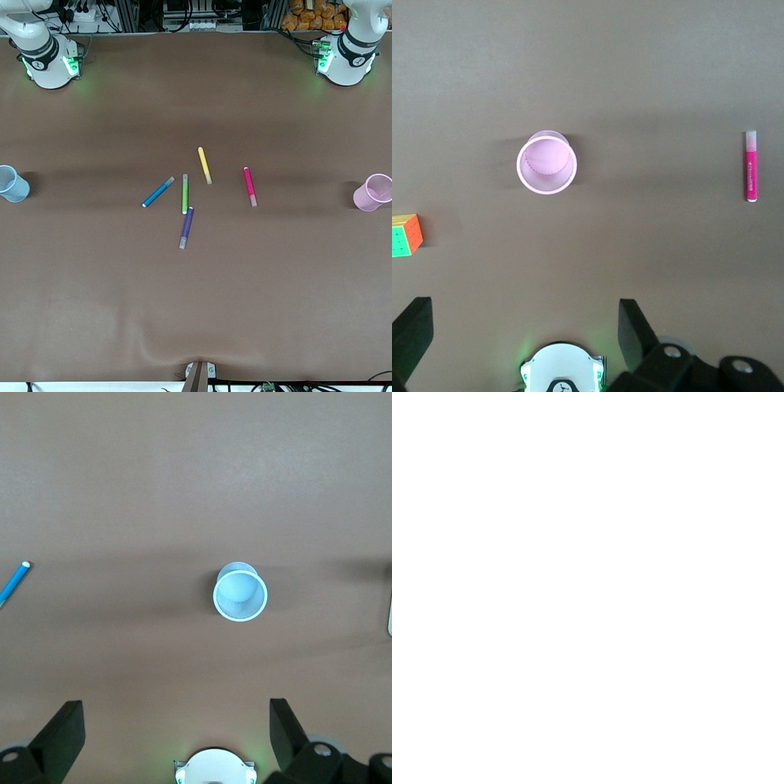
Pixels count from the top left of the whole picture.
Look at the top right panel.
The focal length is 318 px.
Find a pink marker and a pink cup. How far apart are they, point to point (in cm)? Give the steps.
Pink marker: at (752, 166), depth ≈ 56.1 cm
Pink cup: at (546, 164), depth ≈ 56.9 cm
Offset across the image ≈ 36.8 cm
Depth offset = 56.9 − 56.1 = 0.8 cm
Distance = √(offset across the image² + depth offset²) = √(36.8² + 0.8²) = 36.8 cm
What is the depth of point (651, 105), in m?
0.54
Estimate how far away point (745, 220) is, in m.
0.60
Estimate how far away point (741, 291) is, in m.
0.66
